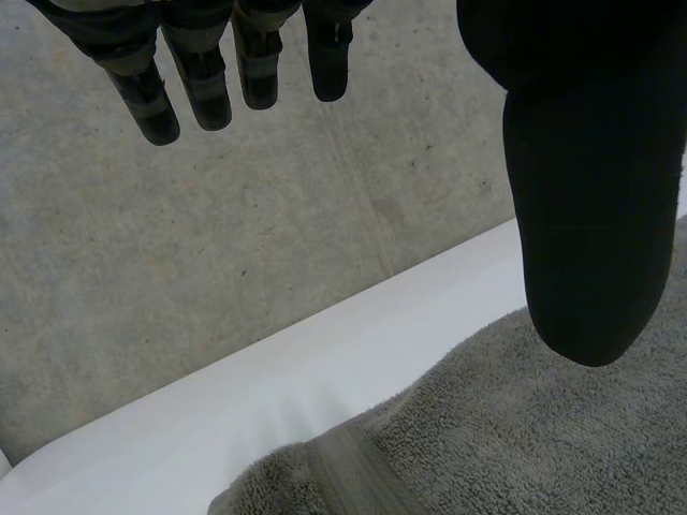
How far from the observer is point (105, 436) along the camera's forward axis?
0.49 metres

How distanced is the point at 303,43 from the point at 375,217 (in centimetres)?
27.5

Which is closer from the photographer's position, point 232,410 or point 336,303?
point 232,410

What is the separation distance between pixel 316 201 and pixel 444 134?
243 mm

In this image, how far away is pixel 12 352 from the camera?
0.53m

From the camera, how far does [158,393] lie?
1.841 ft

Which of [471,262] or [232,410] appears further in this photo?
[471,262]

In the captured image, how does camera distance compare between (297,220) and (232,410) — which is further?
(297,220)

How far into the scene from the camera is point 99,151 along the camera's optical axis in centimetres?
54.1

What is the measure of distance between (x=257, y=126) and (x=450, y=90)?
320 mm

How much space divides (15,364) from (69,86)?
0.36 meters

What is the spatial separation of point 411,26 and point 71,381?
0.71 meters

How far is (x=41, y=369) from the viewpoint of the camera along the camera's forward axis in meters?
0.54

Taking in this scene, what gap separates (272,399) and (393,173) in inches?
15.88

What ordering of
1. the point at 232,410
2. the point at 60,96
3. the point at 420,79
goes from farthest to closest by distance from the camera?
the point at 420,79, the point at 60,96, the point at 232,410

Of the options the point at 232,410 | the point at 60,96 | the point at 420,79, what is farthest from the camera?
the point at 420,79

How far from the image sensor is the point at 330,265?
64.2cm

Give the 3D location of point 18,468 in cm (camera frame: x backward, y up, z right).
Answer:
(-49.7, -24.6, -38.7)

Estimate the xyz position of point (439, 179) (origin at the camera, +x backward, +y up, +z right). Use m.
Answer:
(-0.687, 0.133, 0.155)

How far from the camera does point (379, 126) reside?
651 millimetres

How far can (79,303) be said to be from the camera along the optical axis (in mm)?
547

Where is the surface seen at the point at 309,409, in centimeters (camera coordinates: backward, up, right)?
(-35.5, -12.5, -2.9)

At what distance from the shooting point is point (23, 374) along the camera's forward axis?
53.4cm
